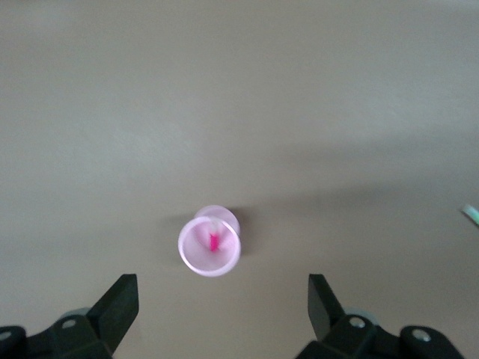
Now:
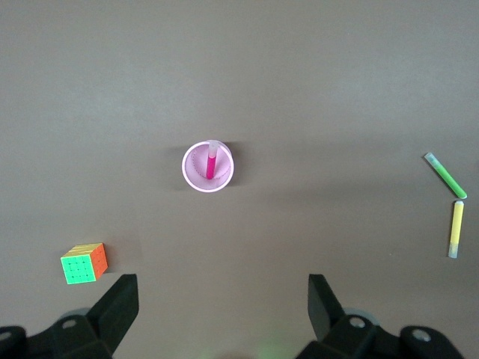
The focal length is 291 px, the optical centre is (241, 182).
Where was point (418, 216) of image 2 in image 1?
[465, 281]
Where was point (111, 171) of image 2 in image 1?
[104, 246]
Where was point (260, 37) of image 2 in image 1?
[263, 90]
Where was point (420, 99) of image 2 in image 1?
[453, 146]
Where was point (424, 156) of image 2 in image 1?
[463, 210]
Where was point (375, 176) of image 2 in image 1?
[407, 236]
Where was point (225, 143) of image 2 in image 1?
[230, 209]
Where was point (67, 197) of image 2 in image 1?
[56, 277]
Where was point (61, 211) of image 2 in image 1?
[49, 293]
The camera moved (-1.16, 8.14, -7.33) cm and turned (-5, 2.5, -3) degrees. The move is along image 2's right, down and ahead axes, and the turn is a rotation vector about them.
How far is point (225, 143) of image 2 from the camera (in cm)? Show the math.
Match in image 1: (230, 209)
Lens distortion: small
With the camera's turn undone = (230, 209) rotated by (5, -2.5, 3) degrees = (217, 183)
Disparity in y = 183 - 143 = 40 px
Pixels from centre = 183 - 182 = 1 px
Depth = (focal length * move down - pixels from centre * move ahead) / disparity = (291 * 8.14 - 1 * (-7.33)) / 40 = (2368.74 - (-7.33)) / 40 = 2376.07 / 40 = 59.4 cm
